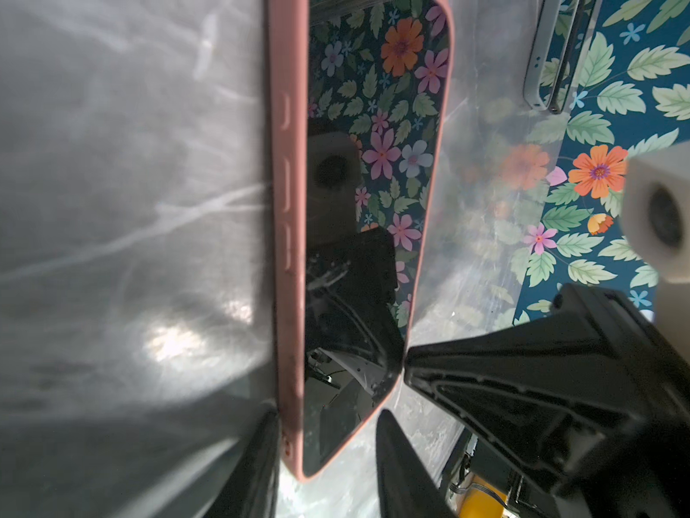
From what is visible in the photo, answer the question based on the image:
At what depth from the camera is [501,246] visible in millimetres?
336

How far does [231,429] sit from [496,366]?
10.5cm

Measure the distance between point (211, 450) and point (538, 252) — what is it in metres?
0.73

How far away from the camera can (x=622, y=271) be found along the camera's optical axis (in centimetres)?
57.4

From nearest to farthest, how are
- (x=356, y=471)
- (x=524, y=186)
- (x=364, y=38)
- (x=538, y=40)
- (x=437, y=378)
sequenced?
(x=364, y=38)
(x=437, y=378)
(x=356, y=471)
(x=538, y=40)
(x=524, y=186)

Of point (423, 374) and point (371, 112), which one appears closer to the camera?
point (371, 112)

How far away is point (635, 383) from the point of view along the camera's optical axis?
10.2 cm

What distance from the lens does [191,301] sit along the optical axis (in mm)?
63

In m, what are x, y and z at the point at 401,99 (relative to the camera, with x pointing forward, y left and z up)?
(0.099, -0.019, 0.051)

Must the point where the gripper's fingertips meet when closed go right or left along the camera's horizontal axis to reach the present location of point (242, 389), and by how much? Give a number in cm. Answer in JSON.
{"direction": "left", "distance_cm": 2.4}

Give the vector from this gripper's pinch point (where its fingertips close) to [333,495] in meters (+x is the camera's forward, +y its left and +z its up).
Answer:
(0.052, 0.001, -0.061)

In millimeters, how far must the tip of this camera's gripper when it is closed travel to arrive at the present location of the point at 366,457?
97

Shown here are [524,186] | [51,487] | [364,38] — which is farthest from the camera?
[524,186]

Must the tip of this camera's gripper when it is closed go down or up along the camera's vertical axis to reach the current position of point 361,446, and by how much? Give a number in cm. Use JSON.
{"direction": "down", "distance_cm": 4.5}

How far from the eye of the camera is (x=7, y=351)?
0.137ft

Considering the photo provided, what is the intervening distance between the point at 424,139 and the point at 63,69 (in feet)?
0.31

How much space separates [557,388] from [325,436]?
88 millimetres

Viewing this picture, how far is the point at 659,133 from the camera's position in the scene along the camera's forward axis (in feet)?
1.69

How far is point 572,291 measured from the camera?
0.409 feet

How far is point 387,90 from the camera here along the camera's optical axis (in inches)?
3.86

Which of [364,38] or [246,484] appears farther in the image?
[364,38]

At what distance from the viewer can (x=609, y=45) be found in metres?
0.53

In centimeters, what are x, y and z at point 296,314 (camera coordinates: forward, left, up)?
(7.6, 1.3, -1.4)

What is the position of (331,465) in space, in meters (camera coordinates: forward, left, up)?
(0.136, 0.007, -0.092)

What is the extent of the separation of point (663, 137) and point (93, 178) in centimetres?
76.1

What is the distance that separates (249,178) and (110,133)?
27 millimetres

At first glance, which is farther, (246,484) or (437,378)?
(437,378)
